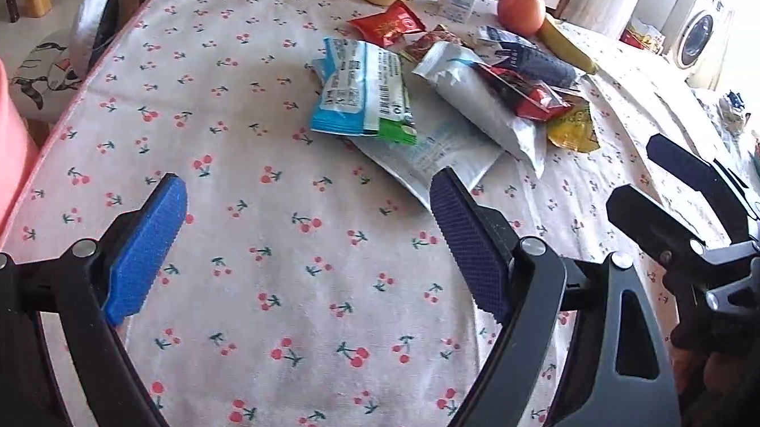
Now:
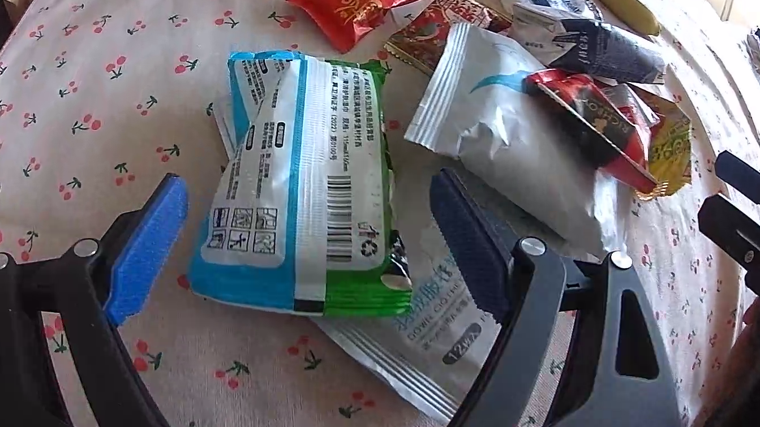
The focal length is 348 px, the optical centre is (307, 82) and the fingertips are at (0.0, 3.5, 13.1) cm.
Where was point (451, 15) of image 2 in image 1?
[438, 38]
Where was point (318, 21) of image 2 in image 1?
[364, 33]
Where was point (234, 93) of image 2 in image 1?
[328, 54]
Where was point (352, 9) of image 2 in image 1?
[383, 30]
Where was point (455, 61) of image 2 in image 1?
[437, 52]
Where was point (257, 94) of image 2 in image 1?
[343, 53]
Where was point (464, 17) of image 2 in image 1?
[445, 40]
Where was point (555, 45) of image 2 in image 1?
[496, 56]
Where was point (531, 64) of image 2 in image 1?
[478, 60]
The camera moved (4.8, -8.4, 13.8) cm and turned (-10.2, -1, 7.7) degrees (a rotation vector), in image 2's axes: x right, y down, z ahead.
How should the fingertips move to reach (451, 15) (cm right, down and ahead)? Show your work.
In image 1: (438, 38)
Lens distortion: small
Corrected for the turn = (438, 38) rotated by (10.2, 1, -7.7) degrees = (439, -46)
Parallax in y = -46 - 15 = -61 px
Pixels from centre = -46 - 82 = -128 px
Depth = (focal length * move down - pixels from centre * move ahead) / parallax = (348 * (-8.4) - (-128) * 13.8) / (-61) = (-2923.2 - (-1766.4)) / (-61) = -1156.8 / (-61) = 19.0 cm
Right of the camera ≈ 8.5 cm
Down from the camera ≈ -4.0 cm
From the fingertips = (right, down, depth) - fingertips = (8.5, -4.0, 19.0) - (0.0, 3.5, 13.1) = (8.5, -7.5, 5.9) cm
Is that point where the fingertips would close? no
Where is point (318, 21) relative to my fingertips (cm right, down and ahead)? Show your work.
In image 1: (364, 33)
Lens distortion: small
Corrected for the turn = (364, 33) rotated by (10.2, 1, -7.7) degrees = (361, -41)
Parallax in y = -41 - 21 = -62 px
Pixels from centre = -41 - 82 = -123 px
Depth = (focal length * move down - pixels from centre * move ahead) / parallax = (348 * (-8.4) - (-123) * 13.8) / (-62) = (-2923.2 - (-1697.4)) / (-62) = -1225.8 / (-62) = 19.8 cm
Right of the camera = (x - centre x) * depth / focal length = (318 - 307) * 19.8 / 348 = 0.6 cm
Down from the camera = (y - centre y) * depth / focal length = (21 - 82) * 19.8 / 348 = -3.5 cm
From the fingertips = (right, down, depth) - fingertips = (0.6, -3.5, 19.8) - (0.0, 3.5, 13.1) = (0.6, -7.0, 6.7) cm
Is that point where the fingertips would close? no
